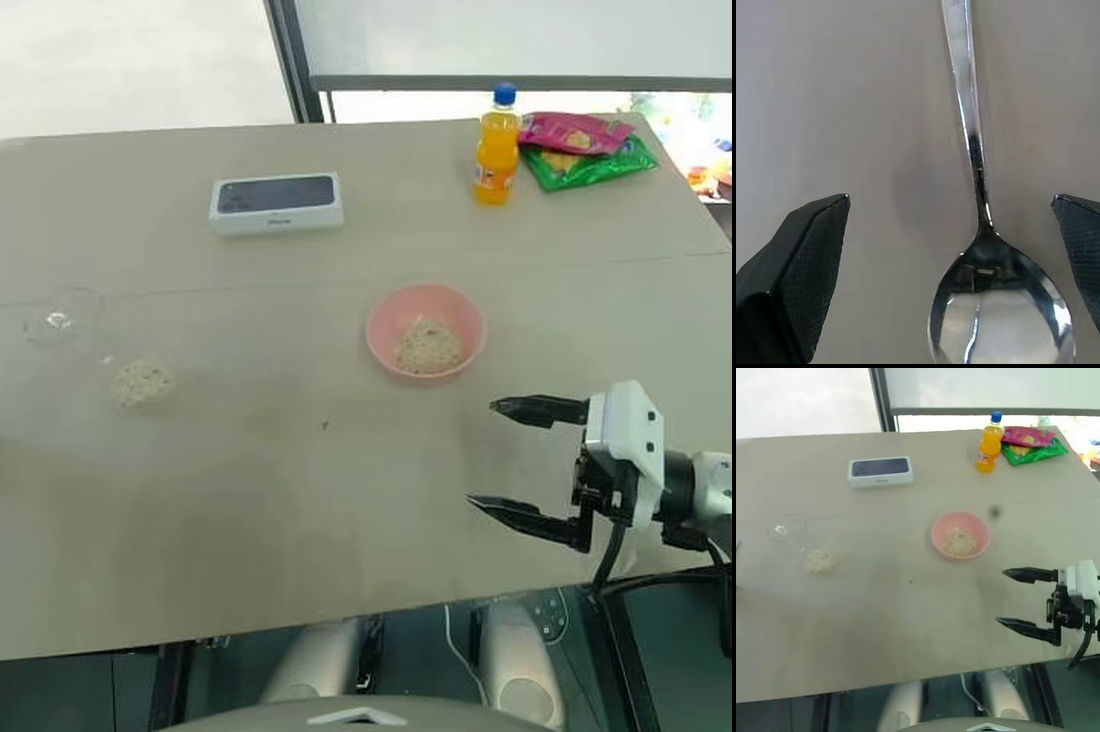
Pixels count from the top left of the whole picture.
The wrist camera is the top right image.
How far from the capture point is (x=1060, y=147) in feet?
0.341

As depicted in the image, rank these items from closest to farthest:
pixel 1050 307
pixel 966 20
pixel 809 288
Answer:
pixel 809 288 → pixel 1050 307 → pixel 966 20

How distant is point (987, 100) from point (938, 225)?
0.165 ft

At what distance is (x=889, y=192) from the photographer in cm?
11.3

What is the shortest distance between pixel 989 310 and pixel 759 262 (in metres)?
0.067

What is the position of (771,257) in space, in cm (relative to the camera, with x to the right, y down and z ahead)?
(-3.0, 1.6, 6.2)

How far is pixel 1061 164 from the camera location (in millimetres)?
103

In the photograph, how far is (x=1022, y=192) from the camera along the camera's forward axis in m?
0.104

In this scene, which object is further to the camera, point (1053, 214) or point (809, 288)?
point (1053, 214)

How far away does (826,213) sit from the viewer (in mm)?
79

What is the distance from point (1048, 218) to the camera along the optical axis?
0.101m

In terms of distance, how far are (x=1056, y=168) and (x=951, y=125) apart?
40mm

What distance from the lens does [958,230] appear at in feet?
0.349

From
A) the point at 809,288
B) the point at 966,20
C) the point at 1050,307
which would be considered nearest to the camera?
the point at 809,288

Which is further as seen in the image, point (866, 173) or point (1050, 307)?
point (866, 173)

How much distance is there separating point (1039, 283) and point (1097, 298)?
0.061ft

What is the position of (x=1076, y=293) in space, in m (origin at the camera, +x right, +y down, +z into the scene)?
(0.047, 0.033, 0.088)

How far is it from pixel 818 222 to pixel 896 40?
0.284 ft

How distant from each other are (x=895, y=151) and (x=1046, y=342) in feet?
0.266

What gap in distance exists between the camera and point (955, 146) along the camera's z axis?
112mm

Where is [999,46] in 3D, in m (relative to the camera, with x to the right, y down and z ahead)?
(0.031, -0.051, 0.111)

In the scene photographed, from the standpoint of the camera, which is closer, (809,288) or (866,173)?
(809,288)

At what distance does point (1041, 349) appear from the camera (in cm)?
8.6
